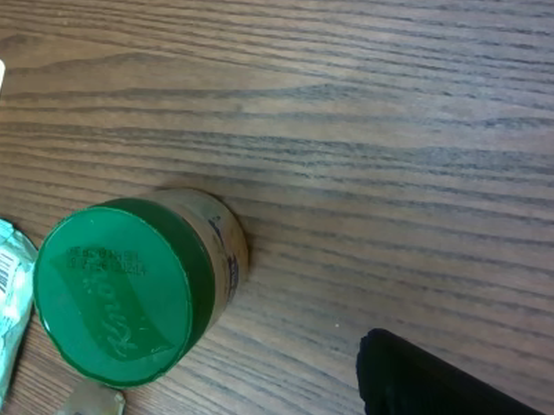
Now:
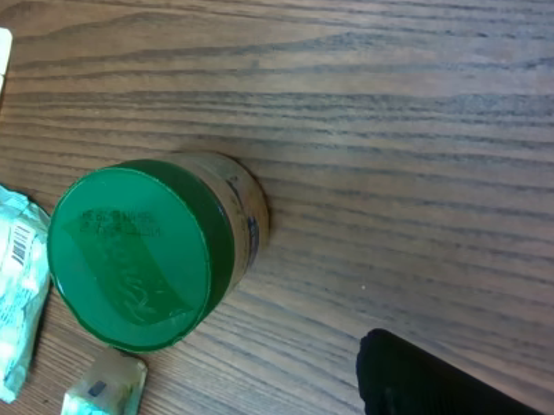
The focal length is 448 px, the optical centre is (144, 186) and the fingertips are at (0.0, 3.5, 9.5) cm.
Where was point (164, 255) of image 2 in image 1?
[148, 293]
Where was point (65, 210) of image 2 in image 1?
[53, 245]
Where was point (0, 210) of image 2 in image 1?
out of view
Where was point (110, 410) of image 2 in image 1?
out of view
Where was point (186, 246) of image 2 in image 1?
[169, 285]
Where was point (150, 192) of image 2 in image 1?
[136, 232]
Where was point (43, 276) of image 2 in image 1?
[25, 304]
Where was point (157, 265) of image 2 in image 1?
[140, 302]
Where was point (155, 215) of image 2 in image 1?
[140, 254]
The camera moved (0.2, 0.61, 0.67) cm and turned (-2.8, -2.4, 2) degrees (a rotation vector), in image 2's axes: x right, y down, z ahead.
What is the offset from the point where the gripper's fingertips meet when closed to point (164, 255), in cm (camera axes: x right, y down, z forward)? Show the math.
Match in image 1: (148, 293)
Lens distortion: small
Corrected for the turn = (148, 293) rotated by (2.8, 2.4, -2) degrees = (170, 270)
Shift in y = 270 - 255 = 15 px
Pixels from centre = 270 - 186 = 84 px
Depth = (focal length × move down - pixels from centre × move ahead) / shift = (448 × 0.61 - 84 × 0.67) / 15 = (273.28 - 56.28) / 15 = 217 / 15 = 14.5 cm
Right of the camera = (x - centre x) × depth / focal length = (164 - 144) × 14.5 / 448 = 0.6 cm
Down from the camera = (y - centre y) × depth / focal length = (255 - 186) × 14.5 / 448 = 2.2 cm
From the fingertips = (right, down, depth) - fingertips = (0.6, 2.2, 14.5) - (0.0, 3.5, 9.5) = (0.6, -1.3, 5.0) cm
Would the fingertips close on that exact spot? no
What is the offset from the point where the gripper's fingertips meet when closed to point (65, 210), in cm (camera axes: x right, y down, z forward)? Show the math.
Match in image 1: (53, 245)
Lens distortion: small
Corrected for the turn = (53, 245) rotated by (2.8, 2.4, -2) degrees = (75, 225)
Shift in y = 225 - 210 = 15 px
Pixels from centre = 225 - 186 = 39 px
Depth = (focal length × move down - pixels from centre × move ahead) / shift = (448 × 0.61 - 39 × 0.67) / 15 = (273.28 - 26.13) / 15 = 247.15 / 15 = 16.5 cm
Right of the camera = (x - centre x) × depth / focal length = (65 - 144) × 16.5 / 448 = -2.9 cm
Down from the camera = (y - centre y) × depth / focal length = (210 - 186) × 16.5 / 448 = 0.9 cm
From the fingertips = (right, down, depth) - fingertips = (-2.9, 0.9, 16.5) - (0.0, 3.5, 9.5) = (-2.9, -2.6, 7.0) cm
Would the fingertips close on that exact spot? no
